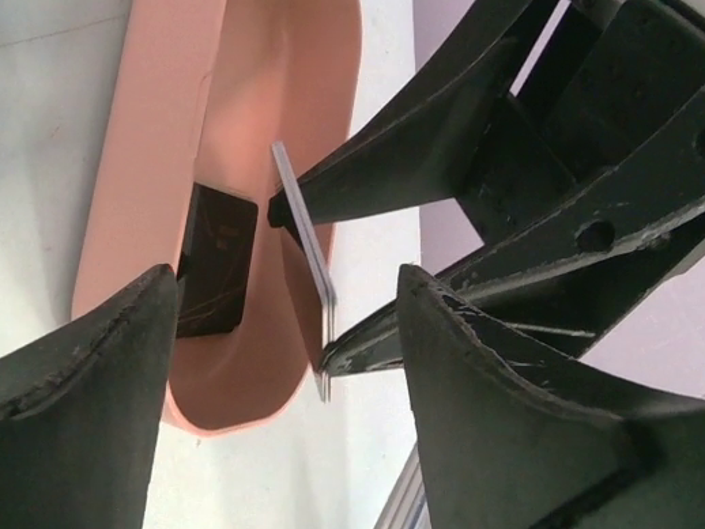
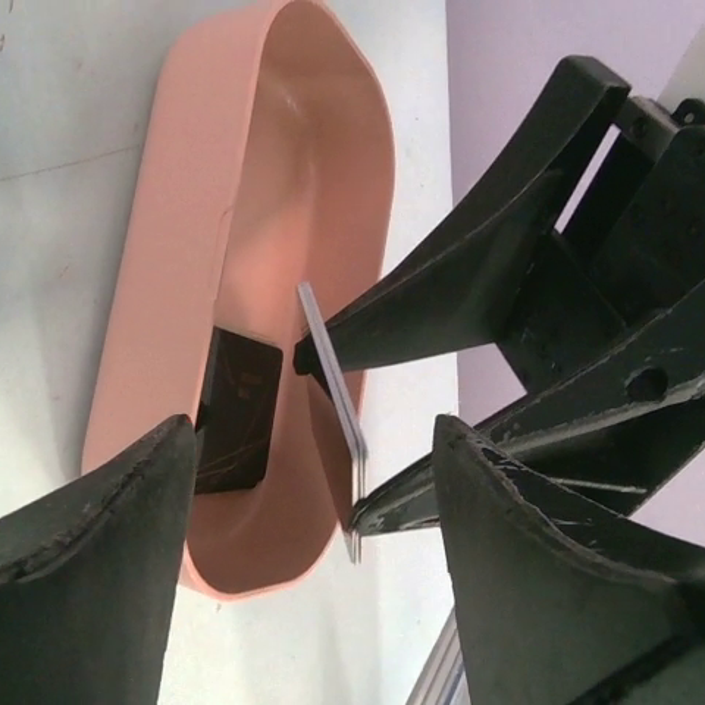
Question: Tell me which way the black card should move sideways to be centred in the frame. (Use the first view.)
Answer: right

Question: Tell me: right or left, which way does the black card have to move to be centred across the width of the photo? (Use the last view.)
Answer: right

